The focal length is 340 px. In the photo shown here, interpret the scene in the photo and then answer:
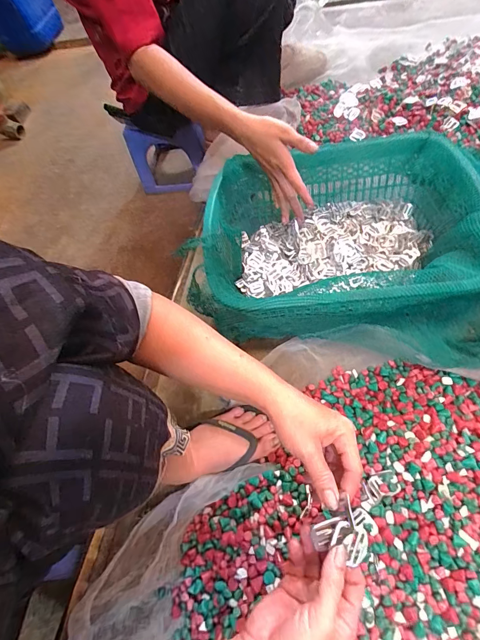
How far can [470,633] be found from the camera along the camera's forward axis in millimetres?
394

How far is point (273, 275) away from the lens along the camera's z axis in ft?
2.105

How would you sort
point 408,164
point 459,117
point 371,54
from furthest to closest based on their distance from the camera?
point 371,54
point 459,117
point 408,164

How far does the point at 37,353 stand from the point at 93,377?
5.5 centimetres

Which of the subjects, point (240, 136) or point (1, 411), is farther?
point (240, 136)

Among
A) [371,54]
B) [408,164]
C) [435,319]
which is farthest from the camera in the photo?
[371,54]

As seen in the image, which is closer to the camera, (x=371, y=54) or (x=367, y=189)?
(x=367, y=189)

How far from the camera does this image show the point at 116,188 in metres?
1.222

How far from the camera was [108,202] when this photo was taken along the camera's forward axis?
1190 millimetres

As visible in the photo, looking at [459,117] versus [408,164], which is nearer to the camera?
[408,164]

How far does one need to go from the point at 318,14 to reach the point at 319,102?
484 mm

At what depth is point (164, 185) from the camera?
117.0cm

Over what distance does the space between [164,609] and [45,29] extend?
100.42 inches

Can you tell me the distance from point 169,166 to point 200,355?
3.520 ft

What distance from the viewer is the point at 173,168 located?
3.990 feet

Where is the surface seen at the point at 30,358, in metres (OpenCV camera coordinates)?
(-0.114, 0.021, 0.193)

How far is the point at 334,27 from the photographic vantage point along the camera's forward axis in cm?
122.9

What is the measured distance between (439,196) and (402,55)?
0.741 metres

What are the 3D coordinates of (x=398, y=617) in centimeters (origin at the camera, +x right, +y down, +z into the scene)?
(18.5, 34.5, 39.6)

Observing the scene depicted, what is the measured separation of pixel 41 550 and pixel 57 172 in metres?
1.466

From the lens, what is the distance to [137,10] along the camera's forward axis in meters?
0.526

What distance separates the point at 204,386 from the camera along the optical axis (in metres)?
0.377

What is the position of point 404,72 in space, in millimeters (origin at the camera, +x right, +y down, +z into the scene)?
(509, -763, 1010)
